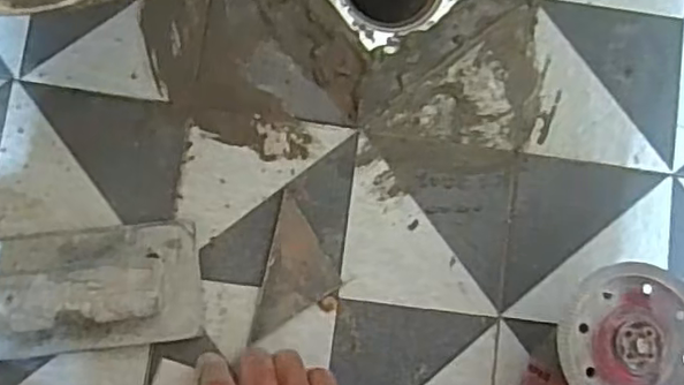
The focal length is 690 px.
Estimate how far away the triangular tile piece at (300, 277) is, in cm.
49.5
